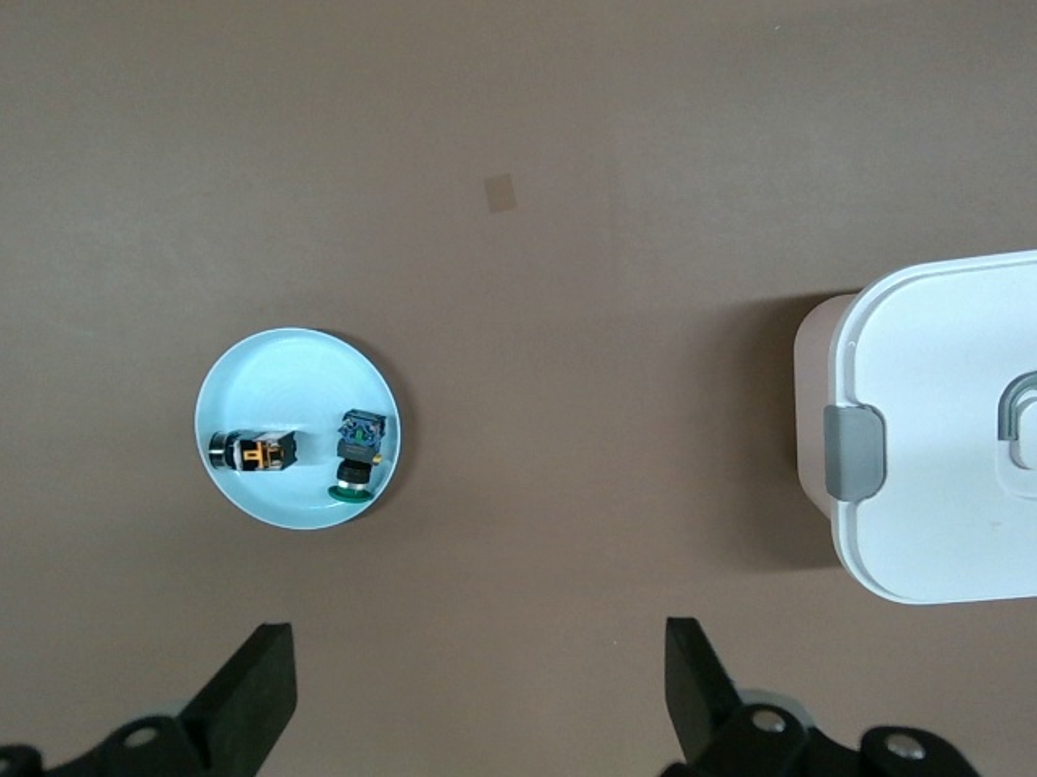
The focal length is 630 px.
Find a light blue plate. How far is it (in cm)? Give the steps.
Location: (285, 379)
Edge pixels: (195, 428), (399, 428)
Span in pixels = 399 - 195 = 204 px
Real span ≈ 18.4 cm
Depth = focal length * real span / span in pixels = 630 * 18.4 / 204 = 56.8 cm
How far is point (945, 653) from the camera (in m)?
0.602
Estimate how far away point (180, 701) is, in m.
0.627
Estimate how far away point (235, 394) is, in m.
0.574
